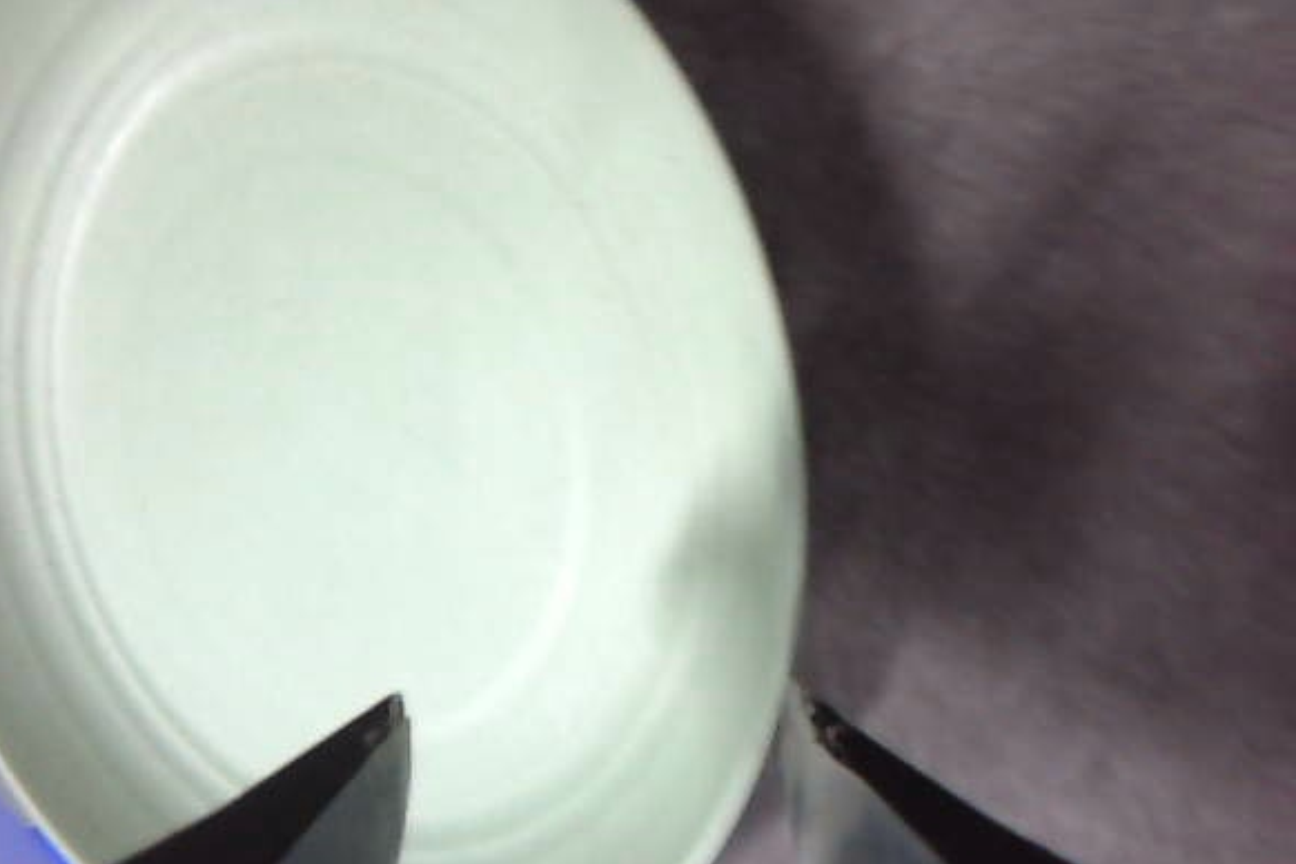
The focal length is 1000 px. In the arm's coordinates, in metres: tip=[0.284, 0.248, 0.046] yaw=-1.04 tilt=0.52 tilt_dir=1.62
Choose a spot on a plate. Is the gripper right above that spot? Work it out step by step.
Plate: at (332, 350)
Spot straight below the gripper: (677, 671)
Offset right in the picture ≈ -0.072 m
Offset up in the picture ≈ 0.051 m
Picture right, in the arm's axes = (cos(yaw), sin(yaw)) = (cos(-1.04), sin(-1.04)) = (0.506, -0.862)
Picture up, in the arm's axes = (-sin(yaw), cos(yaw)) = (0.862, 0.506)
Move = offset right · picture right + offset up · picture up = -0.072 · (0.506, -0.862) + 0.051 · (0.862, 0.506) = (0.008, 0.088) m
Goal = tip + move = (0.284, 0.248) + (0.008, 0.088) = (0.292, 0.336) m
Distance to move = √(0.008² + 0.088²) = 0.088 m
Lined up (within 0.02 m)? 0.088 ≥ 0.02, so no
